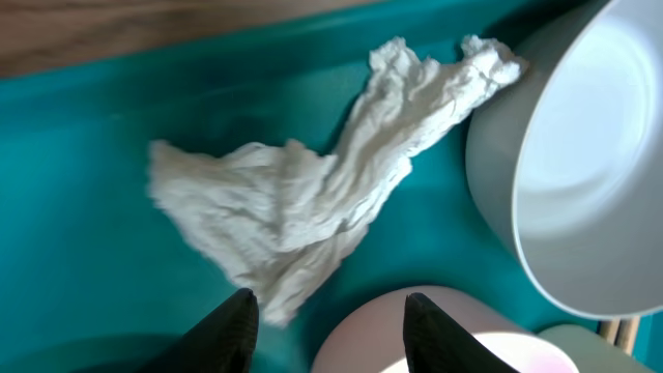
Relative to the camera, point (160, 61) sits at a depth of 10.2 cm.
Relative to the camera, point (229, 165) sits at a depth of 11.4 cm.
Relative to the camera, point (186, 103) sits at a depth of 11.7 cm.
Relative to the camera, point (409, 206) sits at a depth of 14.6 cm.
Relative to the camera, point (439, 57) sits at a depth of 12.5 cm.
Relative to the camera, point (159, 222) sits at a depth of 12.9 cm.
